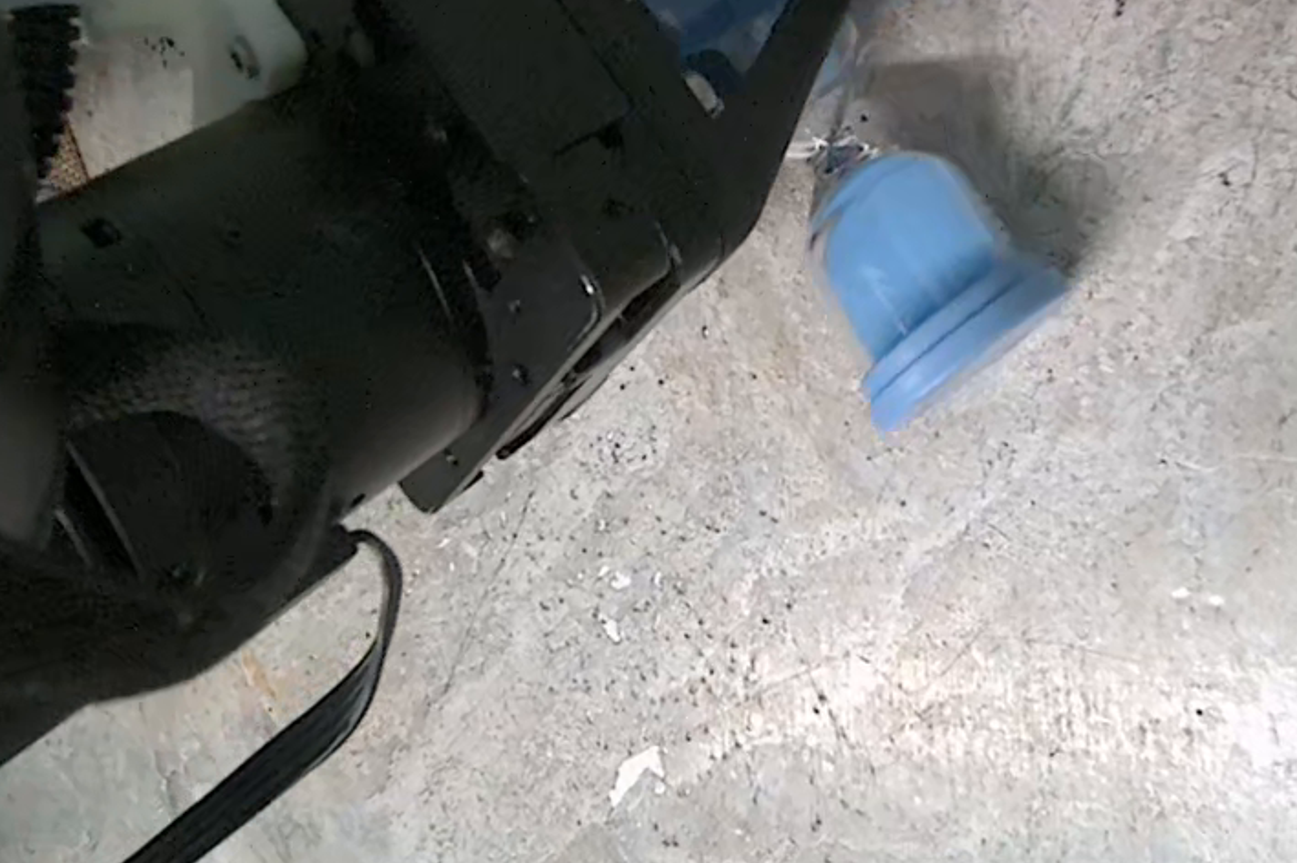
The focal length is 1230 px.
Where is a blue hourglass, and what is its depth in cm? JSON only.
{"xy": [943, 300], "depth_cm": 22.7}
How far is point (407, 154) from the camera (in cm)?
17.1
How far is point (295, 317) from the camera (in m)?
0.160
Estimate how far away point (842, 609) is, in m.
0.282
